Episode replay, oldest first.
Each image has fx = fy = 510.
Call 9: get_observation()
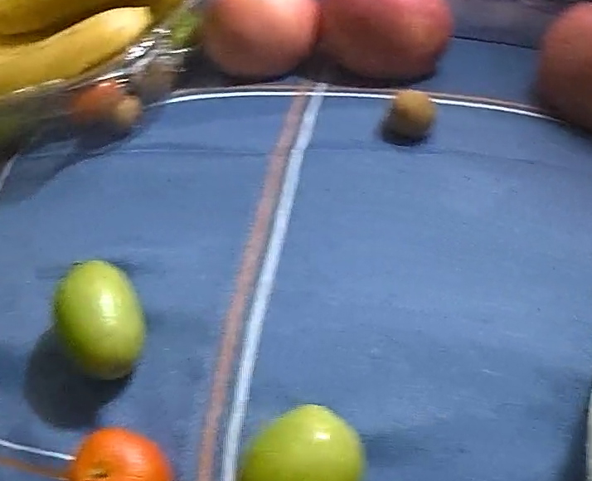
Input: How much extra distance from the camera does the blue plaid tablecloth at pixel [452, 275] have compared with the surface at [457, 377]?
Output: Close to 2.8 centimetres.
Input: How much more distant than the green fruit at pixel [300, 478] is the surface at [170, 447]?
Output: My estimate is 4.2 centimetres.
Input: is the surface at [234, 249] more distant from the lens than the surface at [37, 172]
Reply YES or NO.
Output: NO
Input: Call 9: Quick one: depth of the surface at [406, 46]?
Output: 27.1 centimetres or so.
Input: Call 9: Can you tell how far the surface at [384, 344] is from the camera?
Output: It's roughly 19.3 centimetres from the lens.
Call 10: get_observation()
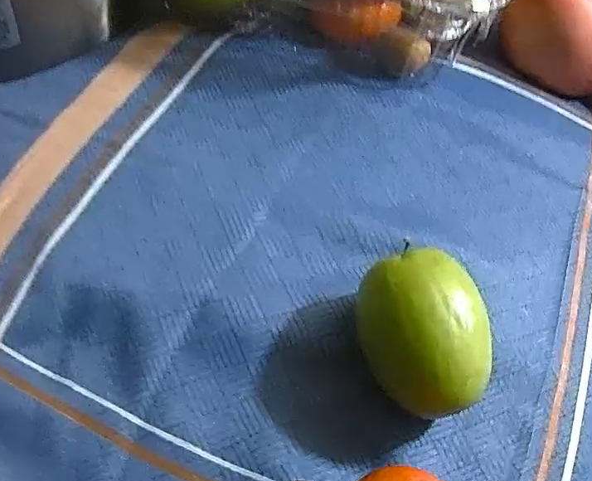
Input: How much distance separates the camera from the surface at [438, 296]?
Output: The camera is 13.4 centimetres from the surface at [438, 296].
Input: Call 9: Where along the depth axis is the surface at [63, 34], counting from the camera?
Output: 26.7 centimetres, roughly.
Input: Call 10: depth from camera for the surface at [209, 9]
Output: It's roughly 24.3 centimetres from the lens.
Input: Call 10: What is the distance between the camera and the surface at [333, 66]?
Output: Looks like 23.6 centimetres.
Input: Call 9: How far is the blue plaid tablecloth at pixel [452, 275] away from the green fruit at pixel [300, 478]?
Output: Around 11.1 centimetres, point to point.
